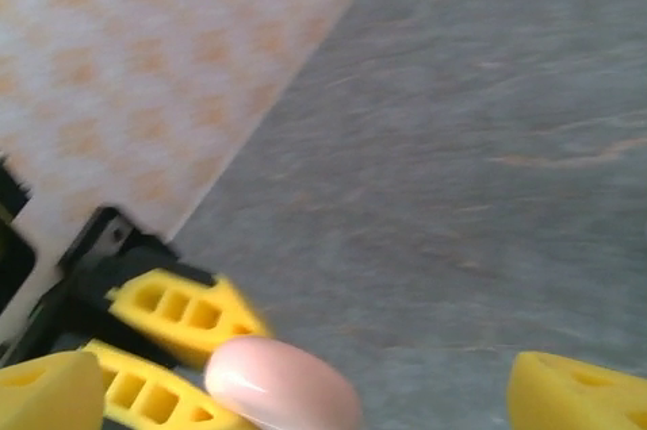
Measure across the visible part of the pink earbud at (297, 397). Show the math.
Actual size ≈ 4.8 cm
Opposite edges: (212, 355), (358, 428)
Size in pixels = √((358 - 212)² + (428 - 355)²) = 163 px
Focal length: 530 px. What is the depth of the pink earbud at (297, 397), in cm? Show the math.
Distance = focal length × actual size / size in pixels = 530 × 4.8 / 163 = 15.6 cm
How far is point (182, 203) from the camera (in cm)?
80.9
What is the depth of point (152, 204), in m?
0.78
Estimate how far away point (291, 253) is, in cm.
56.4
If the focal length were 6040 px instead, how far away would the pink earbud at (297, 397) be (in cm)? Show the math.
Distance = focal length × actual size / size in pixels = 6040 × 4.8 / 163 = 177.9 cm
